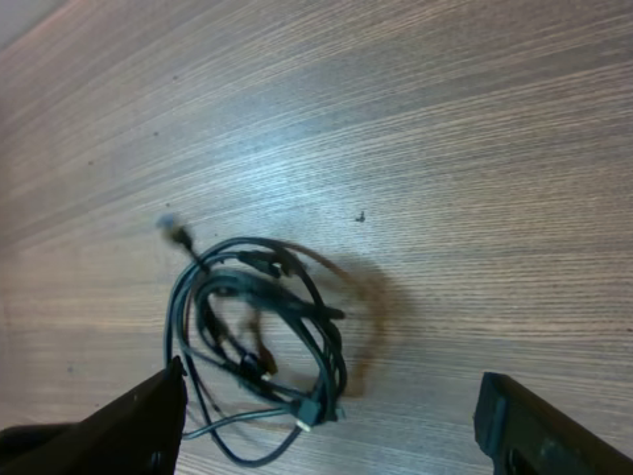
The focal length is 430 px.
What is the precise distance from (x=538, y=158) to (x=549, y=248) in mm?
52

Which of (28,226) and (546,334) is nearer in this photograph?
(546,334)

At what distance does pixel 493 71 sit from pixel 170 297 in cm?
33.9

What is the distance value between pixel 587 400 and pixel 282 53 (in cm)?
31.5

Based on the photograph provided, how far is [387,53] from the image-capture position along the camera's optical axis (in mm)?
289

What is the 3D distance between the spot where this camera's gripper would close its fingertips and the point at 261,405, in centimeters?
29.9

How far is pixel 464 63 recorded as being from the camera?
0.261m

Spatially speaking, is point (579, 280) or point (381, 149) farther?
point (381, 149)

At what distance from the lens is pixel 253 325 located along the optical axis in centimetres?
36.9

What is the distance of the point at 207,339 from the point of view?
0.400m

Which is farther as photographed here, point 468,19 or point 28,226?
point 28,226

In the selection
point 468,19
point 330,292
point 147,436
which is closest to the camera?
point 147,436

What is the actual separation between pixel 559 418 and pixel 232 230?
1.084 ft

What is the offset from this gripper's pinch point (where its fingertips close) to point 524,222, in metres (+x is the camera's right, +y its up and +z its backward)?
(0.119, 0.044, -0.152)

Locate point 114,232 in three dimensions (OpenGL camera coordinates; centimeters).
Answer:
(-21.9, 0.5, -47.5)

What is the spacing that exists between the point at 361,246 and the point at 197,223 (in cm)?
17.2

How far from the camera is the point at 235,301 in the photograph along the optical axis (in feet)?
1.243

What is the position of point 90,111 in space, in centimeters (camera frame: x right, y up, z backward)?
(-25.3, 14.1, -48.9)

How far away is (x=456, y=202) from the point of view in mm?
268

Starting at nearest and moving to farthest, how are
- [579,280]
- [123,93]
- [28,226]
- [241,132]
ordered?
[579,280] < [241,132] < [123,93] < [28,226]

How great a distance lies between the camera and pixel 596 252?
227 millimetres

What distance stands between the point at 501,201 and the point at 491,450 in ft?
0.636

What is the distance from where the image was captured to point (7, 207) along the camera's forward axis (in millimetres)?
612

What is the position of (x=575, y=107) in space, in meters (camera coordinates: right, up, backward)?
(0.144, 0.072, -0.229)

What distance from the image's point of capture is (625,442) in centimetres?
22.4

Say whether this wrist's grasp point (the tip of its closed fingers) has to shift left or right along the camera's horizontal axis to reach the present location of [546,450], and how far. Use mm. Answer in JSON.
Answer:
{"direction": "right", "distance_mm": 32}

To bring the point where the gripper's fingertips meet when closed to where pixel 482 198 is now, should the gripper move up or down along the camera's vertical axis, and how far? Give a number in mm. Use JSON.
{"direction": "up", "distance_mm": 59}
